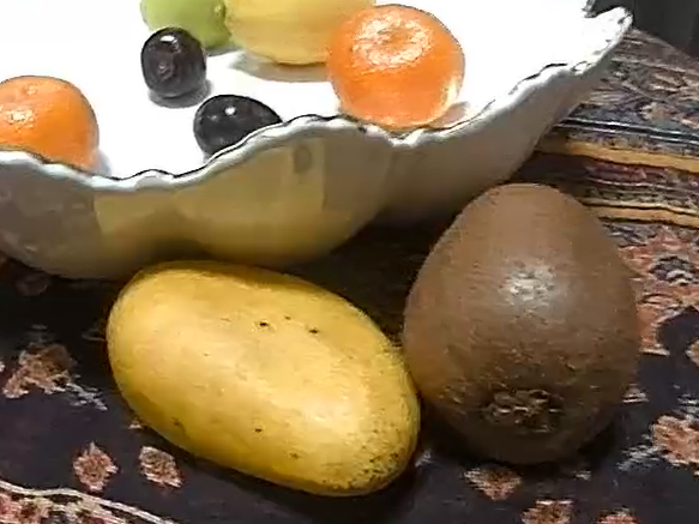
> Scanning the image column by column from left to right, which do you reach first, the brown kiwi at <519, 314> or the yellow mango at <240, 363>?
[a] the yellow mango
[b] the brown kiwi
[a] the yellow mango
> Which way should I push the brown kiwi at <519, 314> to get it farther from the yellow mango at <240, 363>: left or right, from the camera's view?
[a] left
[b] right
[b] right
